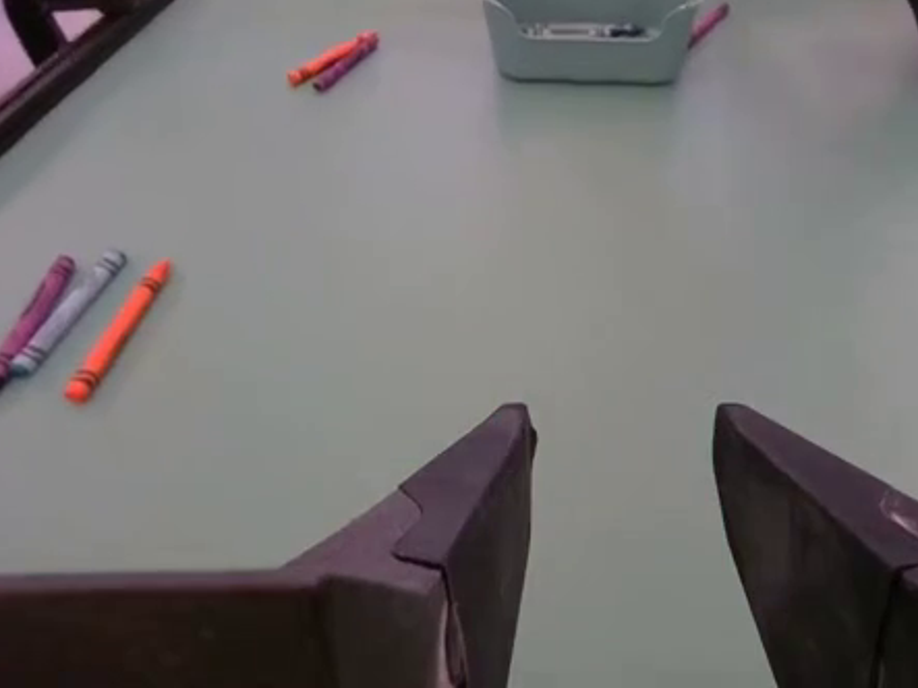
- Which way should the gripper move sideways to get away from the purple crayon at [42, 305], left or right?
- Right
- which direction does the orange crayon at [102, 357] need to go to line up with the gripper, right or left as seen in the picture?
- Right
- Would moving the blue crayon at [88, 291] left or right bring it to the horizontal centre of the image?
- Right
